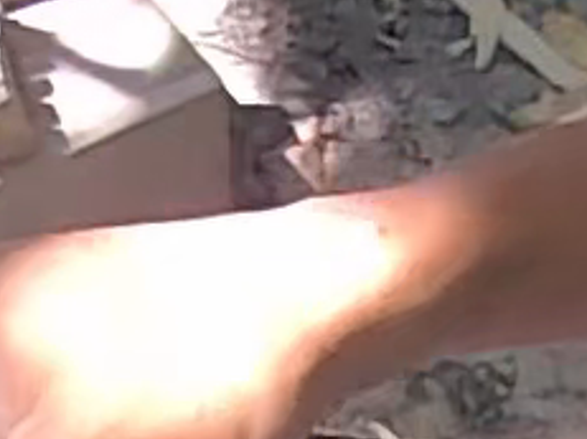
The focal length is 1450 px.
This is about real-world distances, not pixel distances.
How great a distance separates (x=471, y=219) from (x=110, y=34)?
47.2 centimetres

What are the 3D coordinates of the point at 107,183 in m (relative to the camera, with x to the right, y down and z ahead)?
(-0.091, -0.017, 0.708)

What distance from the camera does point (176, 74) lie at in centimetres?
73.2

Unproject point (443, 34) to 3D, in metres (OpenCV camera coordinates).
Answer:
(0.097, -0.120, 0.937)

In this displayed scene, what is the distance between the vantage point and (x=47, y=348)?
0.872 ft

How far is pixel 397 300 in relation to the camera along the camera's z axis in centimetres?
29.5

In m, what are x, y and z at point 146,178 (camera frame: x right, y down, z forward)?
(-0.072, -0.020, 0.713)

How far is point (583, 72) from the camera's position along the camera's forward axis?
90.6 centimetres

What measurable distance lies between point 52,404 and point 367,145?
2.094ft

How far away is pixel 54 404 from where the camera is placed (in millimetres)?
259

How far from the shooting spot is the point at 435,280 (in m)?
0.301

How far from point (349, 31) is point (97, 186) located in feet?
0.973

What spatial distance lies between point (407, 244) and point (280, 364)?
4.1 cm

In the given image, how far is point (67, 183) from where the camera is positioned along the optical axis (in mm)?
701

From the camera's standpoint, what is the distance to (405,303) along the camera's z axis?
297mm

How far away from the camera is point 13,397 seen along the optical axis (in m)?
0.264
